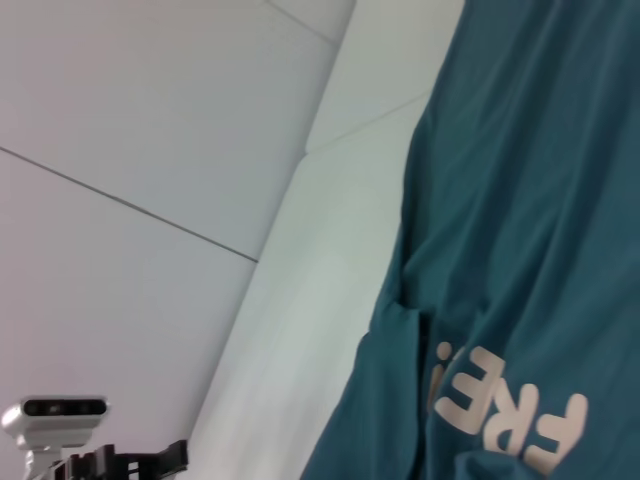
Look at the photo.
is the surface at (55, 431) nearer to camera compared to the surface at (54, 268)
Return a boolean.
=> true
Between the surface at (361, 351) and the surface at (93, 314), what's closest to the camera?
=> the surface at (361, 351)
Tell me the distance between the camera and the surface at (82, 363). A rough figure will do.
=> 85 cm
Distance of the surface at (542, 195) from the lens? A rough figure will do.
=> 42 cm
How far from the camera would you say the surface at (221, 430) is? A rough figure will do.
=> 80 cm
